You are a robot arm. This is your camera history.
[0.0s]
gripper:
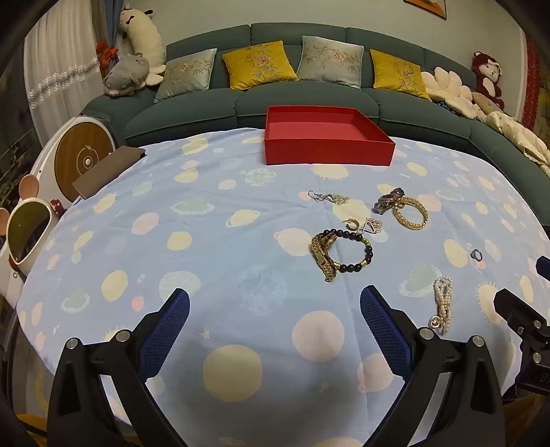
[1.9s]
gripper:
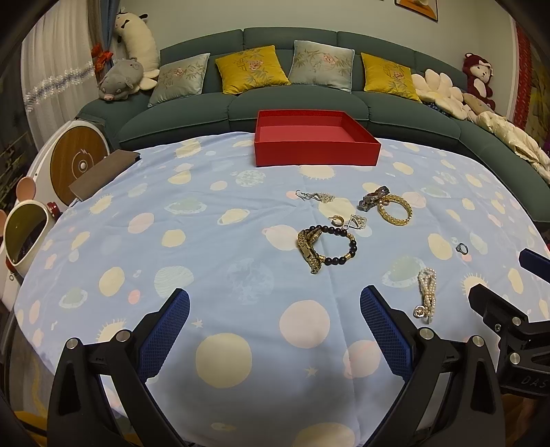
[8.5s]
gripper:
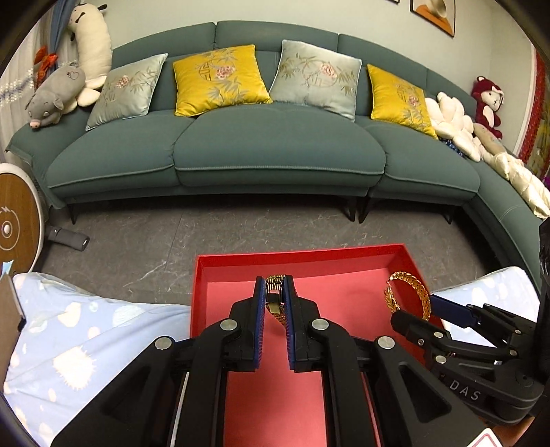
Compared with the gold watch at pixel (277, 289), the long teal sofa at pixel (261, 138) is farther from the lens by 48.8 cm.
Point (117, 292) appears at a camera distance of 58.2 cm.
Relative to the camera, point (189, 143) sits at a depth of 58.3 cm.
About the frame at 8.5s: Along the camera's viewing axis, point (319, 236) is 85.2 cm out.
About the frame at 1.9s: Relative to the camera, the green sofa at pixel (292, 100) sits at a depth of 91.4 cm.
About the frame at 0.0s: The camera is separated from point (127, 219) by 29.0 cm.
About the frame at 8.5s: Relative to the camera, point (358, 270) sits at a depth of 25.4 cm.
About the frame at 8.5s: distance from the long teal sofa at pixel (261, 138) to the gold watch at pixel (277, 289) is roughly 58.4 cm
